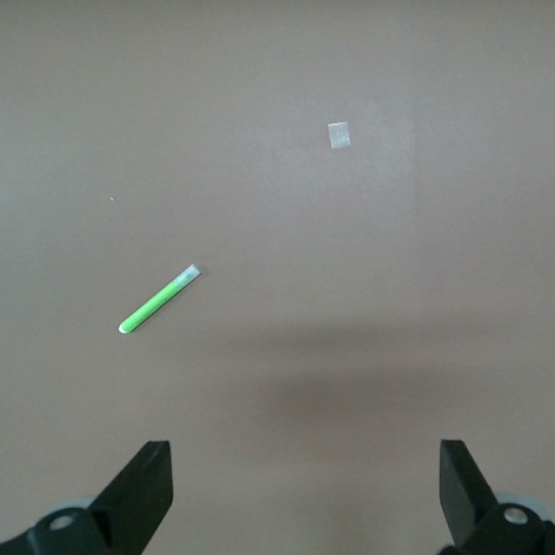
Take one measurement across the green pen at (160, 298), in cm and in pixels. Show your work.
True size ≈ 13.4 cm
Edge pixels: (120, 332), (197, 268)
Apparent size = √((197 - 120)² + (332 - 268)²) = 100 px
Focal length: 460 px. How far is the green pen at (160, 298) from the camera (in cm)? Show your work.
Distance = focal length · true size / apparent size = 460 · 13.4 / 100 = 61.6 cm
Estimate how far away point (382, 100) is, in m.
0.559
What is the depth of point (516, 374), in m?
0.595
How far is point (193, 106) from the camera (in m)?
0.567
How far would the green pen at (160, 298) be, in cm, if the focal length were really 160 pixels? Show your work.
Distance = focal length · true size / apparent size = 160 · 13.4 / 100 = 21.4 cm
